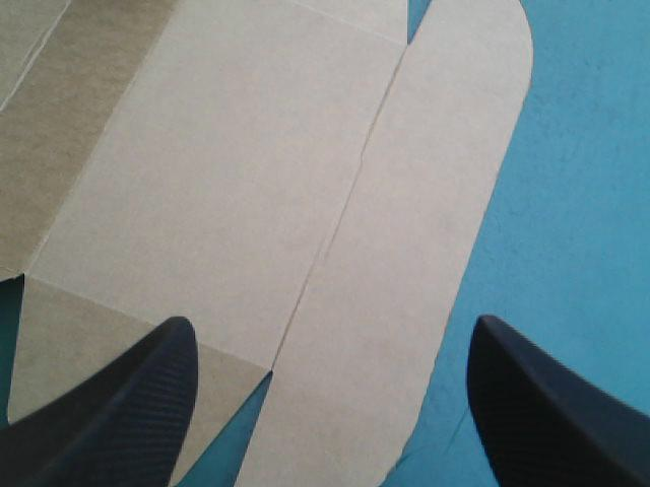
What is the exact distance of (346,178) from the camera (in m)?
0.379

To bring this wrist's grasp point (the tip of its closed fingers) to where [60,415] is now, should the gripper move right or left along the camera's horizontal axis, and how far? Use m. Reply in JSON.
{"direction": "left", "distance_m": 0.042}

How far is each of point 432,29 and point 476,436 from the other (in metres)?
0.309

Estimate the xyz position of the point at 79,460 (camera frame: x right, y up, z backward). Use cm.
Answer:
(-3.3, -3.3, -6.8)

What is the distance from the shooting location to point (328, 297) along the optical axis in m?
0.354

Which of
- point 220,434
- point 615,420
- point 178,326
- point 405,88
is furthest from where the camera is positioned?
point 405,88

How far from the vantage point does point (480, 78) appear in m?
0.400

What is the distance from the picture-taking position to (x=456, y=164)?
0.381 meters

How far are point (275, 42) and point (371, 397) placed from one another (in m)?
0.284

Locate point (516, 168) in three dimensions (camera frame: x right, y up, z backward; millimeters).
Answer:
(144, 38, -379)

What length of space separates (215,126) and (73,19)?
0.155m

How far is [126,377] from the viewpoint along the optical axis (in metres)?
0.090

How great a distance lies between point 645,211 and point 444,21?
21.2cm

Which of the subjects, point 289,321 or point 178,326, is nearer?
point 178,326

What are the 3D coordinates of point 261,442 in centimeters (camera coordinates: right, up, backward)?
(-4.1, -14.5, -32.8)

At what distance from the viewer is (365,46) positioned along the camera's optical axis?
0.410 m

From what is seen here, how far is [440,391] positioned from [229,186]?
0.683 feet

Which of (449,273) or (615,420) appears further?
(449,273)

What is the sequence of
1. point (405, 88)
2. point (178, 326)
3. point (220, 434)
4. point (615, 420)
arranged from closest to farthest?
point (615, 420)
point (178, 326)
point (220, 434)
point (405, 88)

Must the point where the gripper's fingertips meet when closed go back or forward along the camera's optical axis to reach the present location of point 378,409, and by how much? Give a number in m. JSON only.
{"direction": "forward", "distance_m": 0.212}

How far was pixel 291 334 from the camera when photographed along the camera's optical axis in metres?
0.347

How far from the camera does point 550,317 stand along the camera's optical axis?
350 mm

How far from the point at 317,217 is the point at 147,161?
5.35 inches

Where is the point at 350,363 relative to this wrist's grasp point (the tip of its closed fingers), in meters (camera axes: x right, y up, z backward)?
(0.017, -0.066, -0.220)

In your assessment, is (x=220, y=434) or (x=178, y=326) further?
(x=220, y=434)

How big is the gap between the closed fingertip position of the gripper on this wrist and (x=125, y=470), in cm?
5.2

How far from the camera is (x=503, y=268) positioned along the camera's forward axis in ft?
1.179
